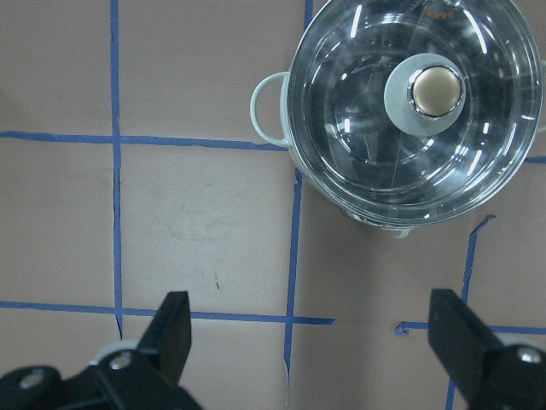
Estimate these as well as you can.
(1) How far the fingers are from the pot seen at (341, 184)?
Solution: 26.1 centimeters
